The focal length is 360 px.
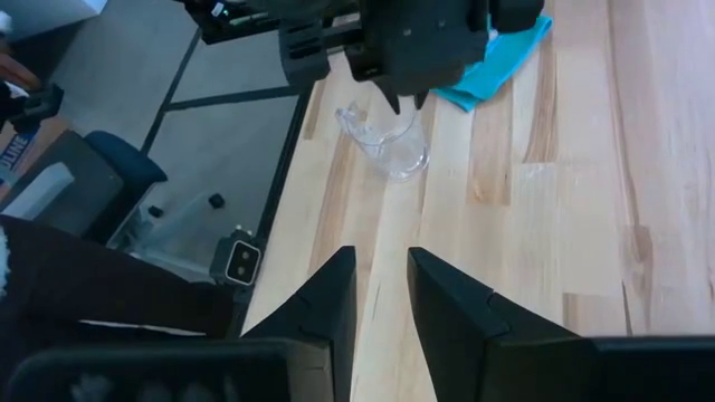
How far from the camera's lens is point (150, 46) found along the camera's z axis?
2.578 metres

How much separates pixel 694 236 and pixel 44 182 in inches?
57.73

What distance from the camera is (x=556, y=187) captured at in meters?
0.350

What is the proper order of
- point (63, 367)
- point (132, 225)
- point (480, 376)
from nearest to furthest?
point (63, 367) < point (480, 376) < point (132, 225)

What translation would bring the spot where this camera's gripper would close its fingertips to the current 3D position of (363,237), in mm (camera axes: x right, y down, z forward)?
(-2, 23, 295)

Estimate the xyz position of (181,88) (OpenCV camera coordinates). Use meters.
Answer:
(-1.059, -0.674, 2.191)

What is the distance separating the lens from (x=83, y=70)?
2833 mm

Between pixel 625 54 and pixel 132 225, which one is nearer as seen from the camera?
pixel 625 54

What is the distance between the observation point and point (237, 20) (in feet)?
2.214

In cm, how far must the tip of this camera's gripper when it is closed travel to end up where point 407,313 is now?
26.2

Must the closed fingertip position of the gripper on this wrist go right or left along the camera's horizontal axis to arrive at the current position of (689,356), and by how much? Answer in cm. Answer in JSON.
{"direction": "right", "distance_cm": 2.3}

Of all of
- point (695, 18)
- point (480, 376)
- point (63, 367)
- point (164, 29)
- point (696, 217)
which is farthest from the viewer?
point (164, 29)

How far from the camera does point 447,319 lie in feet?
0.253

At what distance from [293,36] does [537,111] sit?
0.921 feet

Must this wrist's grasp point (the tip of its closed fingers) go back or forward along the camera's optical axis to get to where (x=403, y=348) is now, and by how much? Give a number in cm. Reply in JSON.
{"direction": "forward", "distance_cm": 23.0}

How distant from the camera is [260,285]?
0.425m

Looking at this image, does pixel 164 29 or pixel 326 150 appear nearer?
pixel 326 150

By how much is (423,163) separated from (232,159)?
1.504 meters

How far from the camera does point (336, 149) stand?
1.546 ft

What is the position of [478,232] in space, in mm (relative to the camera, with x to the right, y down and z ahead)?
(121, 33, 360)

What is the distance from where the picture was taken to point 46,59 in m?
3.229

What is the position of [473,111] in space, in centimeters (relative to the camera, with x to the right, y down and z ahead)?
(13.6, -10.3, 42.0)

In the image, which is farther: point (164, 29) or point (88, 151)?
point (164, 29)

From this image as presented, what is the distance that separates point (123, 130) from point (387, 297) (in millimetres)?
2448

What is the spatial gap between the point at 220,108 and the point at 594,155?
193.2cm

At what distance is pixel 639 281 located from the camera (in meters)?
0.294

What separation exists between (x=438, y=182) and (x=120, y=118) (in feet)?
8.382
